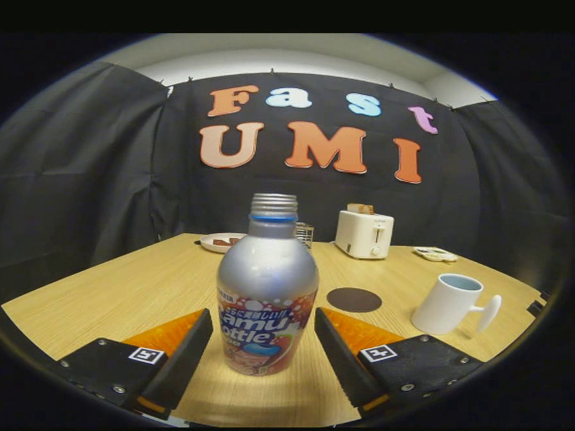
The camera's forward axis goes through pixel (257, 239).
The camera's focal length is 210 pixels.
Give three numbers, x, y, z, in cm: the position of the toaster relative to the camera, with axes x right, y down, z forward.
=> (29.6, -1.8, 52.9)
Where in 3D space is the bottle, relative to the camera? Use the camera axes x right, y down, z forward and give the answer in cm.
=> (0.6, 3.2, 11.4)
